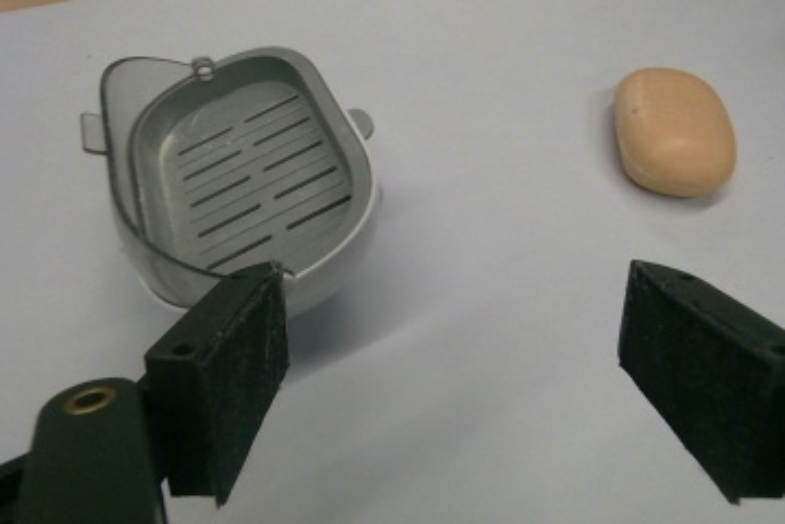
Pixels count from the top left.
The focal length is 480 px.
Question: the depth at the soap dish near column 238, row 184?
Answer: It's about 18.6 centimetres away.

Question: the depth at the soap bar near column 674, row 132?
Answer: It's about 22.8 centimetres away.

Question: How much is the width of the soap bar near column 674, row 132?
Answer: Roughly 5.7 centimetres.

